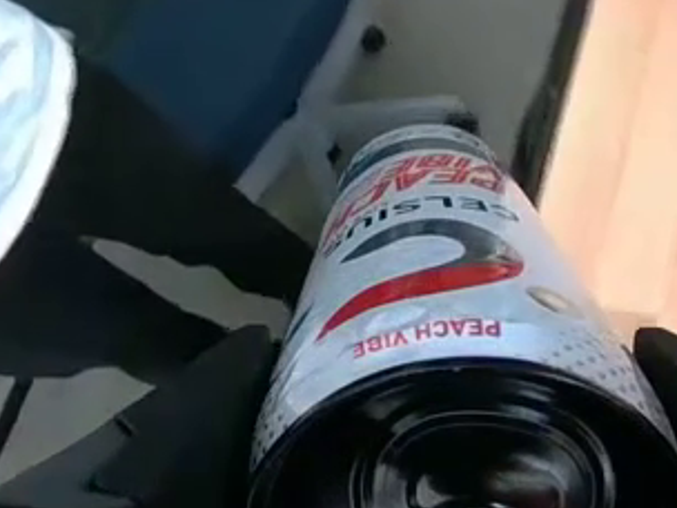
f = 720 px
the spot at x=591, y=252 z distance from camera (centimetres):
47
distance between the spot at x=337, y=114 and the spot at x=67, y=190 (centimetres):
95
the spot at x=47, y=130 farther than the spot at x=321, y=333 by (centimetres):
61
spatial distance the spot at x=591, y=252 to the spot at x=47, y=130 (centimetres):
52
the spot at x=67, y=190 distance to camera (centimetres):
77
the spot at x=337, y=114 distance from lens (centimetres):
164
